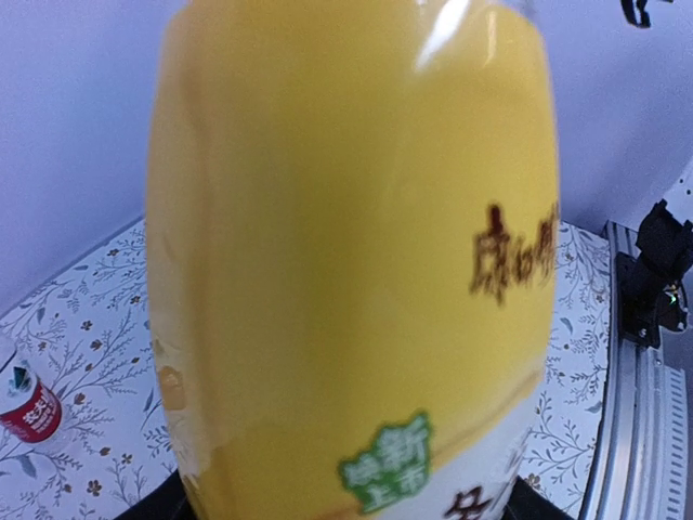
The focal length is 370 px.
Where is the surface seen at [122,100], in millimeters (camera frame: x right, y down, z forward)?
(-345, -244, 476)

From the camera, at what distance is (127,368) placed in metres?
0.344

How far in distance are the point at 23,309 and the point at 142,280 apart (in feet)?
0.667

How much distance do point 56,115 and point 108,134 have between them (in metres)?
0.098

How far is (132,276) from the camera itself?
453 millimetres

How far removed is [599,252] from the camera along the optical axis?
0.519 metres

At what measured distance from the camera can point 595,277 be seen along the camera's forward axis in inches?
18.53

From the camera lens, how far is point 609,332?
389 millimetres

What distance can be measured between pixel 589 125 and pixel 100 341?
2.657ft

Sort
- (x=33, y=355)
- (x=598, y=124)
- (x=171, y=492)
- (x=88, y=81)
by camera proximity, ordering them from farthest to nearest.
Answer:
(x=598, y=124), (x=88, y=81), (x=33, y=355), (x=171, y=492)

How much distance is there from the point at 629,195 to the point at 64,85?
3.171ft

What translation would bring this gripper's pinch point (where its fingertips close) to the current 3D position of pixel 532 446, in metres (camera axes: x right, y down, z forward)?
(0.179, 0.129, 0.193)

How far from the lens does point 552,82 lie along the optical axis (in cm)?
51.4

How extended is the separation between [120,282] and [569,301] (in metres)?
0.611

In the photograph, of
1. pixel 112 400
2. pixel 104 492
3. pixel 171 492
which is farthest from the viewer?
pixel 112 400

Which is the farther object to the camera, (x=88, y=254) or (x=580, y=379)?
(x=88, y=254)

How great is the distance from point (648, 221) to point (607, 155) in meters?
0.237

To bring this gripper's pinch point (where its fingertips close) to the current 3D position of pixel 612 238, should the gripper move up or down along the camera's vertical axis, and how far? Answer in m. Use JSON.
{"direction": "up", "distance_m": 0.083}

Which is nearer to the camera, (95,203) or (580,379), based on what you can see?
(580,379)

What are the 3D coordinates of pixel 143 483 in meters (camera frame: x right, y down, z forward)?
(-0.176, 0.202, 0.252)

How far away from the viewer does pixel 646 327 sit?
37.8 cm

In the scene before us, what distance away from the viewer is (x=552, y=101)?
0.530 meters

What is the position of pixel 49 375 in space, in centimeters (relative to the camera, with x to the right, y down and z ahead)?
(-34.2, 14.0, 32.2)

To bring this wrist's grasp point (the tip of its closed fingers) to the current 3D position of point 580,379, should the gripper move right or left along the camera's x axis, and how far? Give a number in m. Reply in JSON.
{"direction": "right", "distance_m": 0.266}

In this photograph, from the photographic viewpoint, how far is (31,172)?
1.268 ft

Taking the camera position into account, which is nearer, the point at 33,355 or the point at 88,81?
the point at 33,355

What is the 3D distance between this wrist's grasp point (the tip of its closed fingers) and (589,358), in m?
0.402
